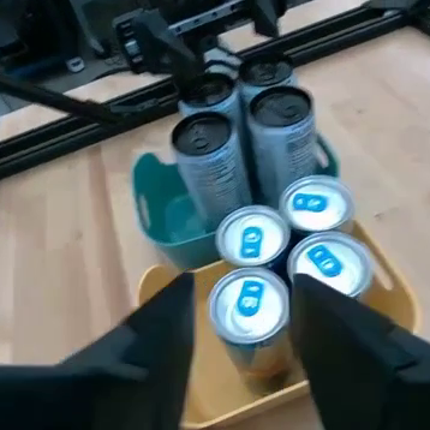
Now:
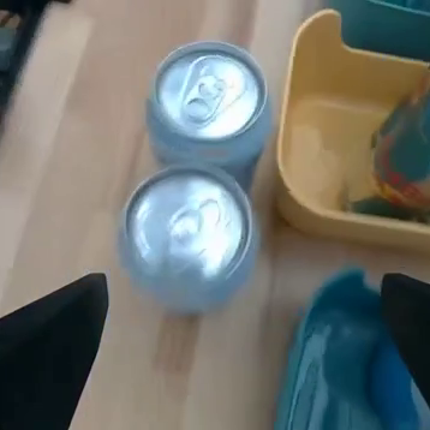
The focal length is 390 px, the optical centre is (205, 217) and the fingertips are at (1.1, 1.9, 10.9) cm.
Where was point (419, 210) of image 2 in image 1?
[271, 375]
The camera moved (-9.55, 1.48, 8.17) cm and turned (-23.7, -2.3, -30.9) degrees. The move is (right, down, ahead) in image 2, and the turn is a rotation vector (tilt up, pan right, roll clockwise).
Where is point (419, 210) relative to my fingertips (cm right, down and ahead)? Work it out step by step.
Match in image 1: (271, 375)
Lens distortion: small
With the camera's turn undone = (271, 375) rotated by (23.7, 2.3, 30.9) degrees = (238, 227)
Shift in x = 238 − 419 = -181 px
Pixels from centre = 238 − 205 = 33 px
Depth = (focal length × move right − pixels from centre × move ahead) ÷ shift = (390 × (-9.55) − 33 × 8.17) ÷ (-181) = (-3724.5 − 269.61) ÷ (-181) = -3994.11 ÷ (-181) = 22.1 cm
Right of the camera = (x − centre x) × depth ÷ focal length = (419 − 205) × 22.1 ÷ 390 = 12.1 cm
Down from the camera = (y − centre y) × depth ÷ focal length = (210 − 217) × 22.1 ÷ 390 = -0.4 cm
Offset = (right, down, depth) − fingertips = (12.1, -0.4, 22.1) − (1.1, 1.9, 10.9) = (11.0, -2.3, 11.2) cm
Is that point where the fingertips would close? no
